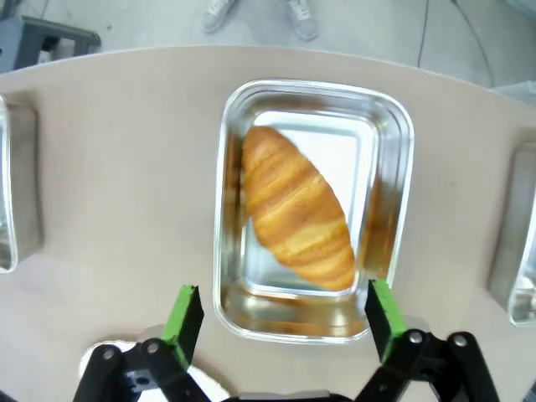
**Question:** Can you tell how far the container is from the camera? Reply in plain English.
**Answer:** The camera is 21.6 cm from the container.

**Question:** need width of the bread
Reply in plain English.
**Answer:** About 6.3 cm.

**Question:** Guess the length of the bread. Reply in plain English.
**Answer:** I'd guess 14.3 cm.

